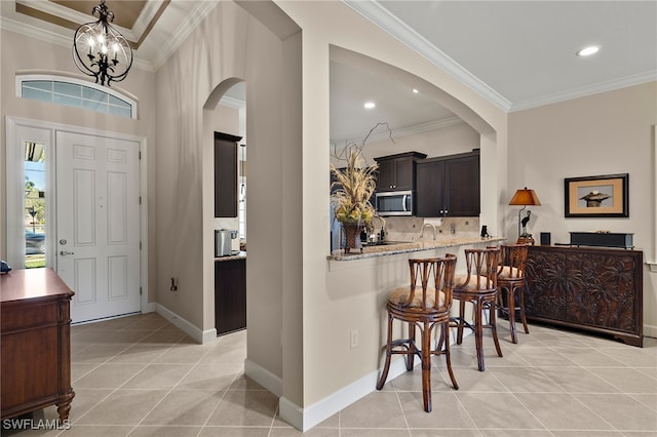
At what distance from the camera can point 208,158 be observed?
3.28 m

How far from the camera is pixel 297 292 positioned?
6.27ft

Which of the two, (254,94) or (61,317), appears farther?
(254,94)

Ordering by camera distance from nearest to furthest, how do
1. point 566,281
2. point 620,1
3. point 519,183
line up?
point 620,1, point 566,281, point 519,183

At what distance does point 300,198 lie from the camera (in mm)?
1913

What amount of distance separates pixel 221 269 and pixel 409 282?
2004 millimetres

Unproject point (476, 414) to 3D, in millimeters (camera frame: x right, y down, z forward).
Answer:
(987, 1308, 2055)

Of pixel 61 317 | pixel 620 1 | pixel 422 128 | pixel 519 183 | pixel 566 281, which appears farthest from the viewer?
pixel 422 128

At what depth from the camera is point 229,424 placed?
1947 millimetres

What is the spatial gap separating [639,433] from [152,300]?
4.95m

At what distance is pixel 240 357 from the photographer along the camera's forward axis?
2883mm

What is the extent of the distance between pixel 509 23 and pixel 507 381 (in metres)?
2.94

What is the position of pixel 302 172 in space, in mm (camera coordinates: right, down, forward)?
(-161, -281, 1900)

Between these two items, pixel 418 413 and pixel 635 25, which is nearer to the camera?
pixel 418 413

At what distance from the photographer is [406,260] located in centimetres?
268

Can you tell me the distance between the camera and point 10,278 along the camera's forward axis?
7.45 feet

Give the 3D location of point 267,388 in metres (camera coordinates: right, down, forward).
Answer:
(-0.47, 1.29, 2.35)

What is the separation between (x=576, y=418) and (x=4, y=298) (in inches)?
141

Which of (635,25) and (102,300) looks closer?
(635,25)

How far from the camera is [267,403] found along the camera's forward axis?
7.14ft

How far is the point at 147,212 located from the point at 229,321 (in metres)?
2.02

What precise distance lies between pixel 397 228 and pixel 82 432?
5.17 meters

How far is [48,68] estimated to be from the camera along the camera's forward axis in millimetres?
3551
